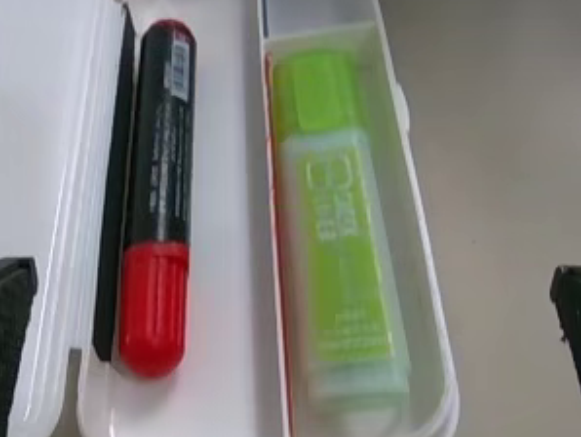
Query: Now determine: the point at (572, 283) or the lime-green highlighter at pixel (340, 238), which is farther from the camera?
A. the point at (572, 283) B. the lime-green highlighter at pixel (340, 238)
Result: B. the lime-green highlighter at pixel (340, 238)
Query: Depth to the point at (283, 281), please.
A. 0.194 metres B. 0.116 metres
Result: A. 0.194 metres
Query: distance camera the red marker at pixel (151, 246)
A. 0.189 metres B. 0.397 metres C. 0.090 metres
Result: A. 0.189 metres
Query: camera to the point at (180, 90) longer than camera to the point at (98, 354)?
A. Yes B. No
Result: A. Yes
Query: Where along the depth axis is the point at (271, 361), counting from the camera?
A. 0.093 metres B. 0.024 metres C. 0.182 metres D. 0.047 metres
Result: C. 0.182 metres
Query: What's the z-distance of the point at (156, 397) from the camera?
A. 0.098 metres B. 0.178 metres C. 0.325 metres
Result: B. 0.178 metres
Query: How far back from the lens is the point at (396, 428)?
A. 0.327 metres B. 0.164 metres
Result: B. 0.164 metres
